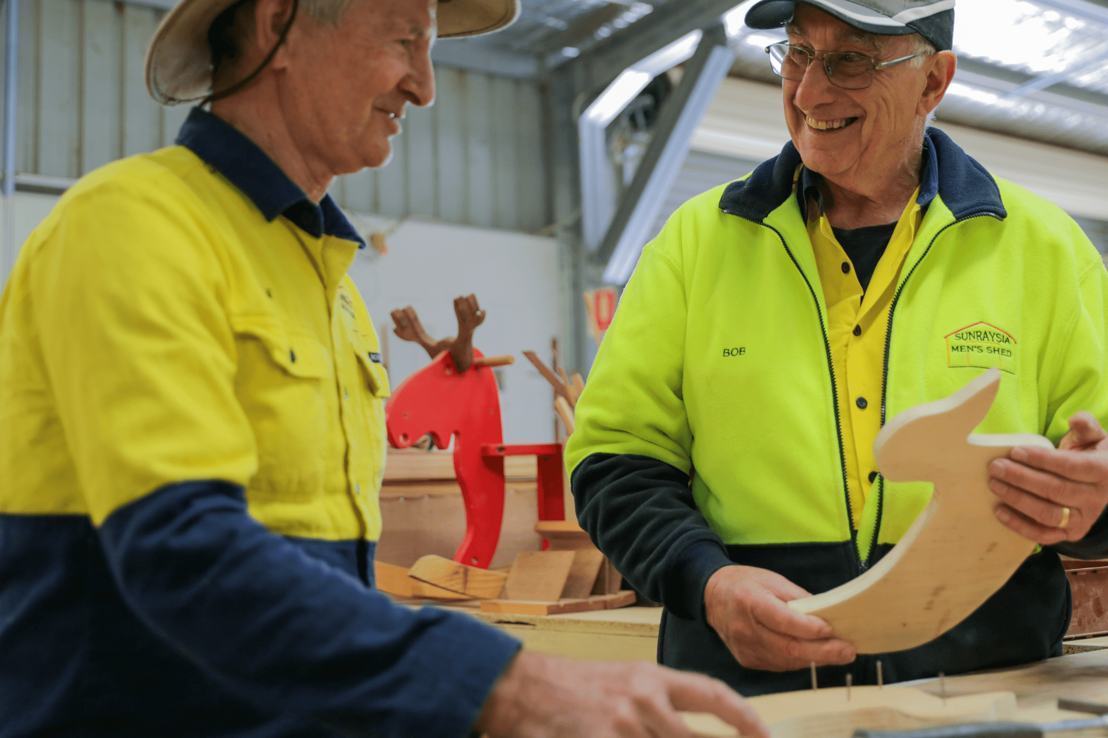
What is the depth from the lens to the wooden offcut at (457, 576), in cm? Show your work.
Edge pixels: (413, 565), (502, 588)
Actual size across the view ~ 24.9 cm
Size in the image = sqrt((502 - 413)**2 + (588 - 565)**2) = 92 px
Focal length ~ 1150 px
Depth = focal length * actual size / size in the image = 1150 * 24.9 / 92 = 311.2 cm
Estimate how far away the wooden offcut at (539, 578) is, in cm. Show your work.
Edge pixels: (502, 597), (574, 552)
Actual size across the view ~ 22.6 cm
Size in the image = sqrt((574 - 502)**2 + (597 - 552)**2) = 85 px
Depth = focal length * actual size / size in the image = 1150 * 22.6 / 85 = 305.8 cm
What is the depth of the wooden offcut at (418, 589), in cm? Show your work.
Edge pixels: (374, 572), (473, 598)
Actual size across the view ~ 27.7 cm
Size in the image = sqrt((473 - 374)**2 + (598 - 572)**2) = 102 px
Depth = focal length * actual size / size in the image = 1150 * 27.7 / 102 = 312.3 cm
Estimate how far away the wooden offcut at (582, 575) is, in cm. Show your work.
Edge pixels: (591, 547), (576, 598)
Actual size across the view ~ 13.9 cm
Size in the image = sqrt((591 - 576)**2 + (598 - 547)**2) = 53 px
Depth = focal length * actual size / size in the image = 1150 * 13.9 / 53 = 301.6 cm
